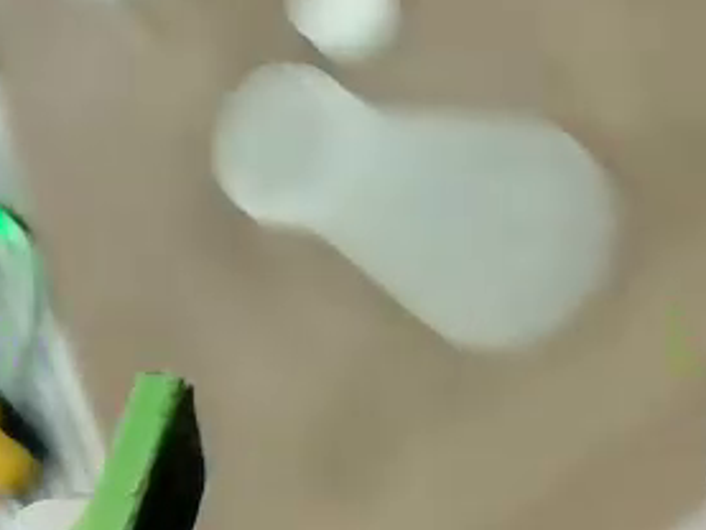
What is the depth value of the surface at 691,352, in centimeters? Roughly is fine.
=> 35
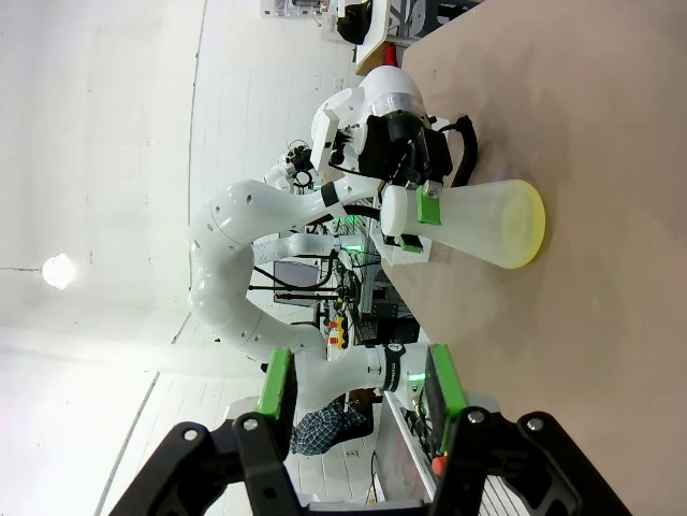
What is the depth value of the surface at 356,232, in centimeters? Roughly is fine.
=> 217
